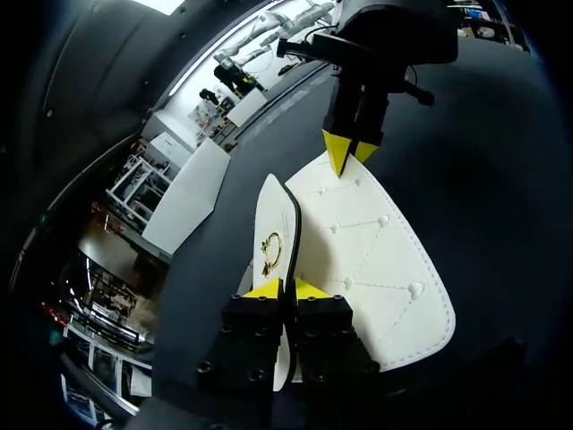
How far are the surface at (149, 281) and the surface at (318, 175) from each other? That's roughly 4672 mm.
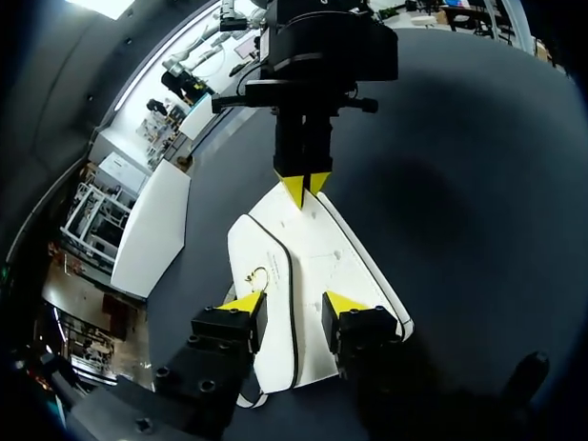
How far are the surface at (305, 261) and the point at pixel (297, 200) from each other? That's roughly 59 mm.
